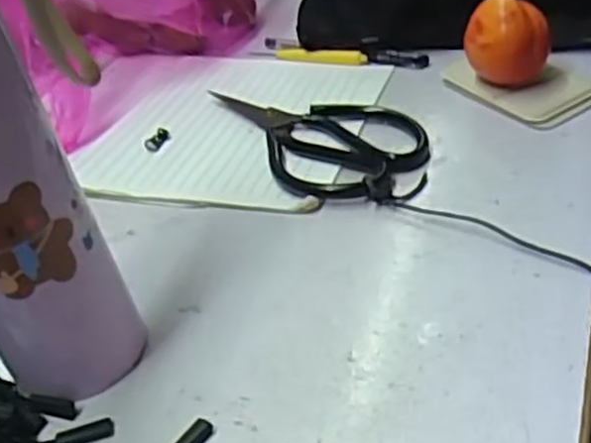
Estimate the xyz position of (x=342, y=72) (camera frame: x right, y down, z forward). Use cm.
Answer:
(3.8, -11.6, 57.7)

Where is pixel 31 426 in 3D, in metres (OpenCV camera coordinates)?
(-0.117, 0.093, 0.340)

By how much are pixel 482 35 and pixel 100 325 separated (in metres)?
0.30

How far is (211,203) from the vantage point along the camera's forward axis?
1.506 ft

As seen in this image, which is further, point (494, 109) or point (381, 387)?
point (494, 109)

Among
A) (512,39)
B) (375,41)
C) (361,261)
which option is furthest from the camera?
(375,41)

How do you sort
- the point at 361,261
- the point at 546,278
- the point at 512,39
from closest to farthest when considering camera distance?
the point at 546,278 → the point at 361,261 → the point at 512,39

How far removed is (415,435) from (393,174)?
0.19 metres

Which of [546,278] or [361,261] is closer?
[546,278]

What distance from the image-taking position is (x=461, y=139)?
18.67 inches

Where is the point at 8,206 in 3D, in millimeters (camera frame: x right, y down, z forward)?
(-108, -5, 293)

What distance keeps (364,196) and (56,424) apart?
0.668 ft

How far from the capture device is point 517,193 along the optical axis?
41.6cm

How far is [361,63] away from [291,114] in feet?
0.31

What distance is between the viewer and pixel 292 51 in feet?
1.97

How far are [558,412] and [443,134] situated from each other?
9.28 inches

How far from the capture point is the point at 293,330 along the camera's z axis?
0.37 m

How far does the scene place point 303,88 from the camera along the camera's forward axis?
0.57 metres

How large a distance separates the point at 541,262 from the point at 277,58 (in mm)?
314

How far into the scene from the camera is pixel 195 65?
2.032 ft

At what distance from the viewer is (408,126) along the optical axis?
489mm

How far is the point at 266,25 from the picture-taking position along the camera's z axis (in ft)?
2.20
